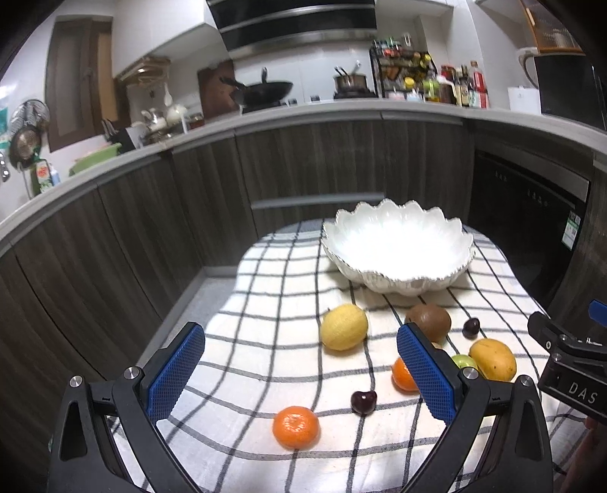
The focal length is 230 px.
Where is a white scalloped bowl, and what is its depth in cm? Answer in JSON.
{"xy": [398, 247], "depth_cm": 46.0}
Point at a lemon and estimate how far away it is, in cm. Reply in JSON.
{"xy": [343, 327], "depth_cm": 26.2}
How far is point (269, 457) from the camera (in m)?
0.17
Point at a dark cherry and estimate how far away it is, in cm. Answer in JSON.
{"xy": [470, 327], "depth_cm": 24.7}
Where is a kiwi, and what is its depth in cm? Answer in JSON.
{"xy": [428, 321], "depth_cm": 24.8}
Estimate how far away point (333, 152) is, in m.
0.85
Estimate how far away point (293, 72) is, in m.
1.09
